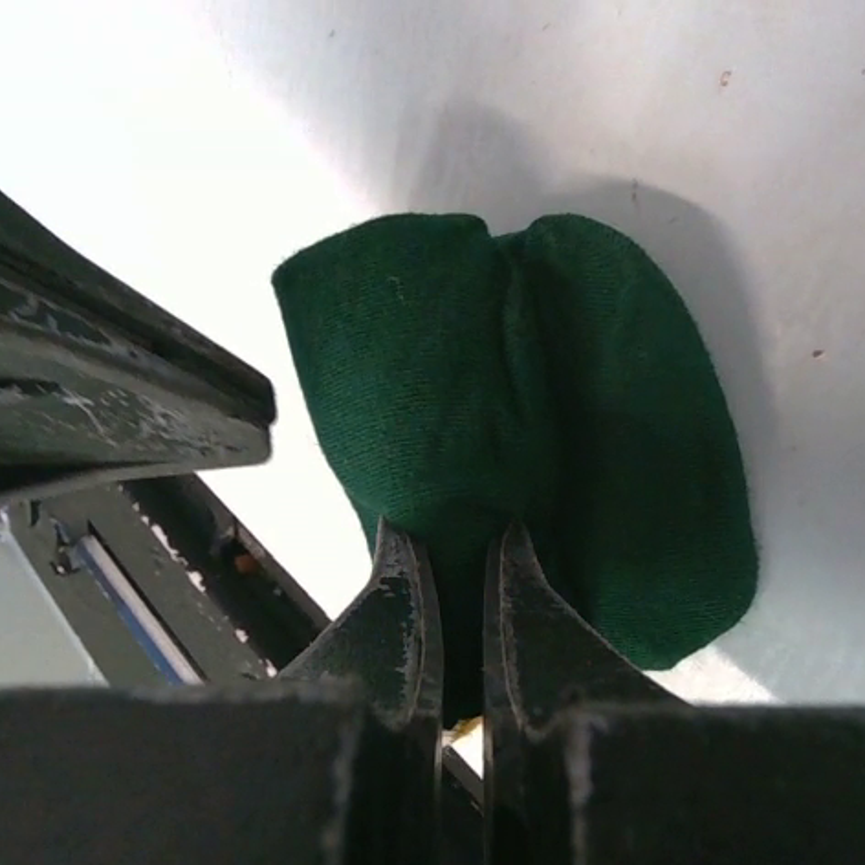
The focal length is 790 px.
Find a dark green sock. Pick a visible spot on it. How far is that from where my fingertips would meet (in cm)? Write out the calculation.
Where the fingertips would meet: at (467, 530), depth: about 14.9 cm
Dark green sock: at (510, 380), depth: about 13.1 cm
Ahead = object depth - fingertip depth = 13.1 - 14.9 = -1.8 cm
Right of the fingertips: about 0.7 cm
Down from the fingertips: about -2.7 cm
Distance = sqrt(ahead^2 + right^2 + down^2) = sqrt((-1.8)^2 + 0.7^2 + (-2.7)^2) = 3.3 cm
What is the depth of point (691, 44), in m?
0.119
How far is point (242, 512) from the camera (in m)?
0.253
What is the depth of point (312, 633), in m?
0.270
